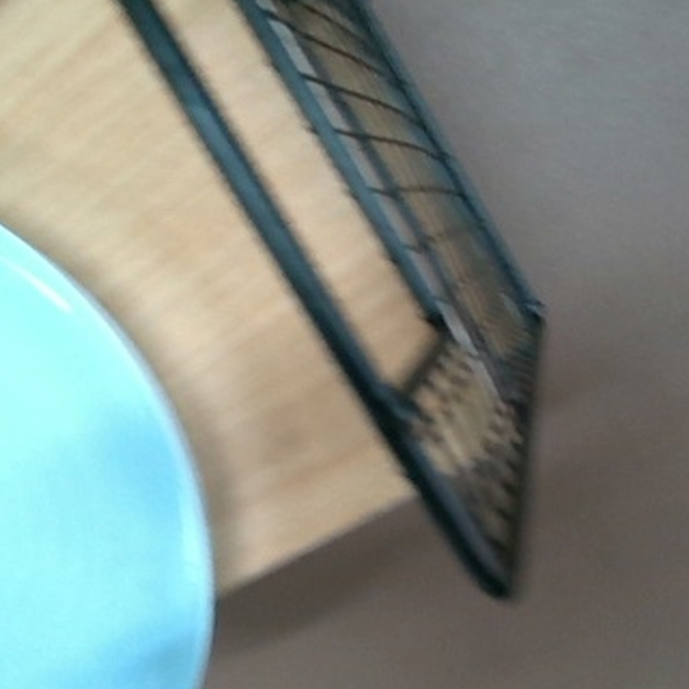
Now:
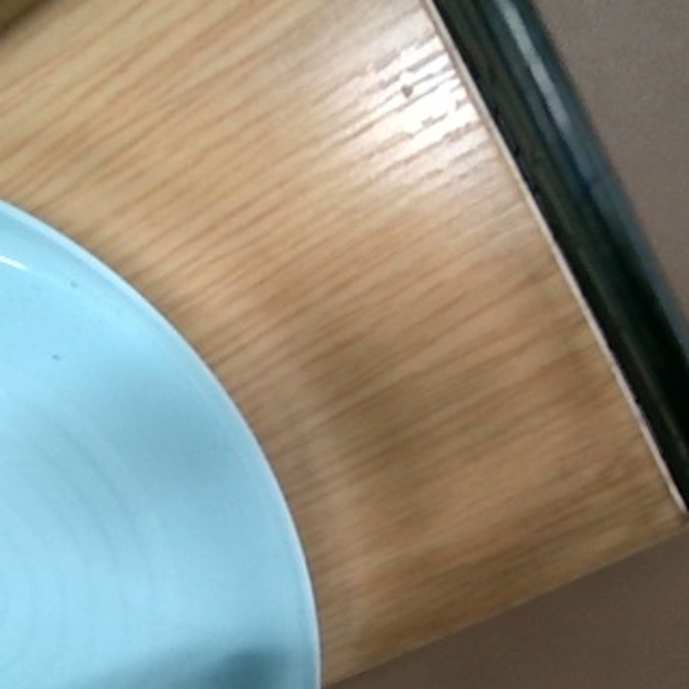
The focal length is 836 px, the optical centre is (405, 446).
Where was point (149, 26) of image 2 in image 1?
[45, 36]
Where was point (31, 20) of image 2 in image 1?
out of view
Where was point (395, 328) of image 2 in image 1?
[259, 276]
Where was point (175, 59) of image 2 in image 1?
[67, 61]
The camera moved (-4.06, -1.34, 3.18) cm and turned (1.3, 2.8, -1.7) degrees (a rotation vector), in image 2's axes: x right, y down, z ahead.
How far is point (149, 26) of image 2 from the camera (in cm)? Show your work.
Same point in image 1: (45, 36)
Lens distortion: small
Without the rotation = (45, 36) rotated by (-1.3, -2.8, 1.7) degrees = (12, 39)
Shift in x = 12 − 149 = -137 px
Pixels from centre = 12 − 405 = -393 px
Depth = (focal length × move right − pixels from centre × move ahead) ÷ shift = (836 × (-4.06) − (-393) × 3.18) ÷ (-137) = (-3394.16 − (-1249.74)) ÷ (-137) = -2144.42 ÷ (-137) = 15.7 cm
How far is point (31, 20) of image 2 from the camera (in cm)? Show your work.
Same point in image 1: out of view, so can't triangulate
Depth by eye ≈ 15.6 cm
